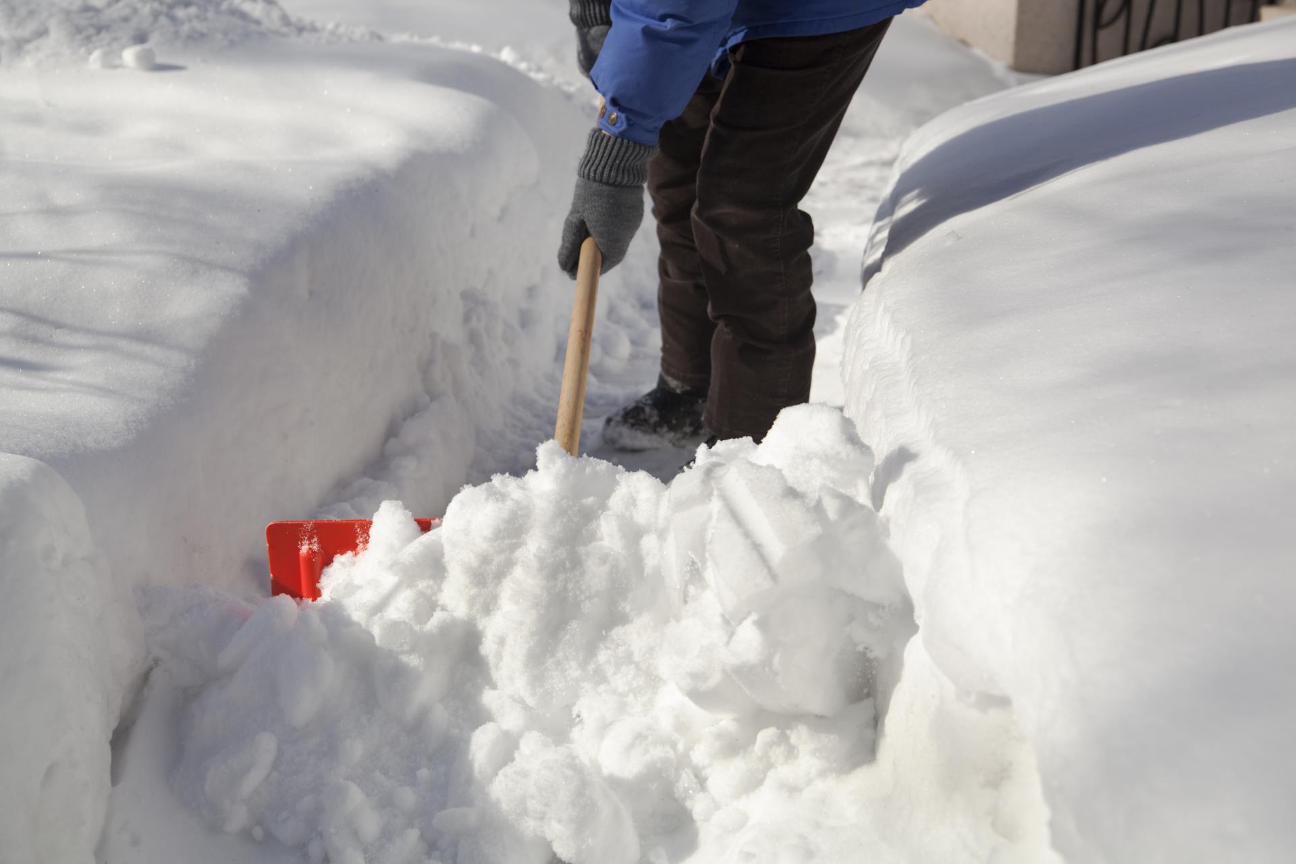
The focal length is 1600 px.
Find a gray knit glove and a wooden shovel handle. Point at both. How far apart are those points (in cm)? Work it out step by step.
Gray knit glove: pixel (605, 200), depth ~ 276.2 cm
Wooden shovel handle: pixel (580, 349), depth ~ 270.5 cm
Gap in the image plane ~ 26.4 cm
Depth gap = 276.2 - 270.5 = 5.7 cm
Straight-line distance = sqrt(gap in the image plane**2 + depth gap**2) = sqrt(26.4**2 + 5.7**2) = 27.0 cm
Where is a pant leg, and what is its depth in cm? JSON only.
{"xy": [770, 219], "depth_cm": 286.0}
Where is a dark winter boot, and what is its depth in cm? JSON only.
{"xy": [659, 418], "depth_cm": 346.8}
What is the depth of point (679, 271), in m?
3.32
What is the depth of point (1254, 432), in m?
1.82
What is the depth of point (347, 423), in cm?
293.0
